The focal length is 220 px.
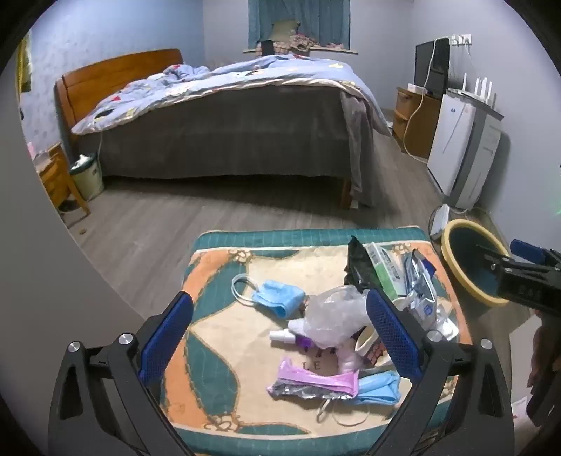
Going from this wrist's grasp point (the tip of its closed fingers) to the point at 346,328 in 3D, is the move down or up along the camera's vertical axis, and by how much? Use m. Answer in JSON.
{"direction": "down", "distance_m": 0.080}

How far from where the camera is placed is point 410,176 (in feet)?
3.659

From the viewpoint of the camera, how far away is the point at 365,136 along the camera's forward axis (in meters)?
0.640

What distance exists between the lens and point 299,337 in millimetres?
271

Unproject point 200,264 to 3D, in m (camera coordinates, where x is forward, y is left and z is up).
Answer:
(0.387, 0.152, -0.062)

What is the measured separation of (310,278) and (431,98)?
1.570 meters

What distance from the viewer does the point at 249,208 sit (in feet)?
2.918

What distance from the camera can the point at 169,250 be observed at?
2.390 ft

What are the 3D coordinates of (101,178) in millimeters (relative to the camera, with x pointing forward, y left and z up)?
(1070, 1229, 370)

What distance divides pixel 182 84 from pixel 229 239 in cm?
93.2

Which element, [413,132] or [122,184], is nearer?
[122,184]

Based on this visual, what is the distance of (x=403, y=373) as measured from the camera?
0.200 ft

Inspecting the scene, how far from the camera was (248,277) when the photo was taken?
36.7 cm

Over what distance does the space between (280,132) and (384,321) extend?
761 millimetres

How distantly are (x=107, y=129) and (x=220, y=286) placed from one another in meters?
1.287

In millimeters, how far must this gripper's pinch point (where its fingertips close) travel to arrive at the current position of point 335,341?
159

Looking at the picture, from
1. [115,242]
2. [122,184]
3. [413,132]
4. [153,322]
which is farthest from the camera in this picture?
[413,132]

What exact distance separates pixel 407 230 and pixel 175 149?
0.982 metres

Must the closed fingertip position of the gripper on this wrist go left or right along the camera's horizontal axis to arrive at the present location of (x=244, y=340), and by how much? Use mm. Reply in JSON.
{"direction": "left", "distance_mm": 53}

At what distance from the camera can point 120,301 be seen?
0.232m

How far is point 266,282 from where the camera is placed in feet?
1.163

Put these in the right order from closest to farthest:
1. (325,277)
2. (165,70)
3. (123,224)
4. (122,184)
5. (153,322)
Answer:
(153,322) < (325,277) < (123,224) < (122,184) < (165,70)

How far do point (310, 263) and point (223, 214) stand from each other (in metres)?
0.573

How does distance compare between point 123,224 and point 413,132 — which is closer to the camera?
point 123,224

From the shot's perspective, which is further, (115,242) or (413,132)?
(413,132)

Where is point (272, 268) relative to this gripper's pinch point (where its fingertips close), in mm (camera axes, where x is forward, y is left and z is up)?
(254, 15, -32)

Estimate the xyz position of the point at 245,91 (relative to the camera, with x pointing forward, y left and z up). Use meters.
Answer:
(0.680, 0.132, 0.528)
